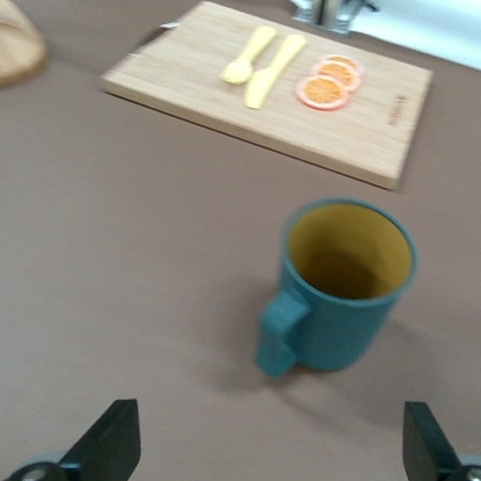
The real-world width of the cup is close to seven centimetres.
Taking its longest dimension, the cup measures about twelve centimetres.
